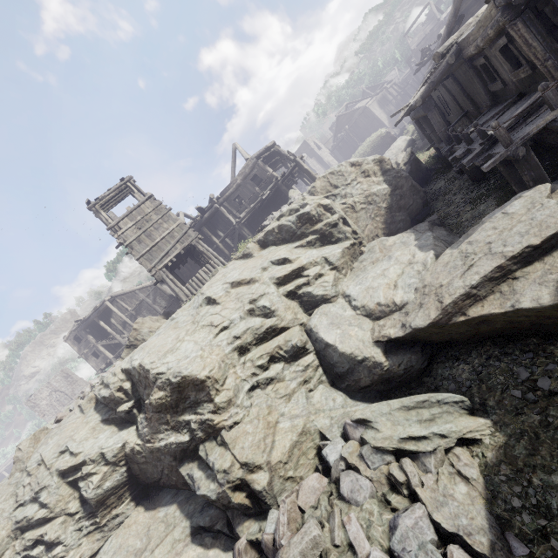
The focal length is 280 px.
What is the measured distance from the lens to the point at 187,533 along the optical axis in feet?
26.6

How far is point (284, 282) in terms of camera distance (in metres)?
10.6

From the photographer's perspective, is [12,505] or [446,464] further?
[12,505]

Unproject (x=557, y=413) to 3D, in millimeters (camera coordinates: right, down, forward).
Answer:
(4961, 2399, 4969)

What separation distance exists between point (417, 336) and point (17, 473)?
561 inches

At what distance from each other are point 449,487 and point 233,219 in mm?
21395

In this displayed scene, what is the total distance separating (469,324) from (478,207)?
26.6ft

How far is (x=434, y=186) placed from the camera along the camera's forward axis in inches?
698

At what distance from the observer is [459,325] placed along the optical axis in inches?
254

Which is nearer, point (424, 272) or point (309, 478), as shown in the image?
point (309, 478)

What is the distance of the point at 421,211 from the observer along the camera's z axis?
1559 cm

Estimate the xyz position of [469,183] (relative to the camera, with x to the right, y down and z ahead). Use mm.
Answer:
(9714, -4868, 14227)

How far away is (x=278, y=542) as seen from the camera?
585 centimetres

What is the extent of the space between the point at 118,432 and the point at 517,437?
10902 millimetres

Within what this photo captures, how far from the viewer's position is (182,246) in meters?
17.4

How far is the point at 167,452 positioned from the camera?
8312mm

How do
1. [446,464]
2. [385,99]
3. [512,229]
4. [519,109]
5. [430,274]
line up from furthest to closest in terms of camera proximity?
[385,99] > [519,109] > [430,274] > [512,229] > [446,464]

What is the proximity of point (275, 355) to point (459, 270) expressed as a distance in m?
5.71

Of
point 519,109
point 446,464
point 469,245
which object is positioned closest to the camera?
point 446,464

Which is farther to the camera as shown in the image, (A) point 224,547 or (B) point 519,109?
(B) point 519,109

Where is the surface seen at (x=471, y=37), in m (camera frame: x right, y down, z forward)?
(7.26, -9.14, 10.54)

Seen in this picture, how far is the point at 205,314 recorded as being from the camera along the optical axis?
1009 centimetres

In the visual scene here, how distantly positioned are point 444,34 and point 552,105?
12897mm
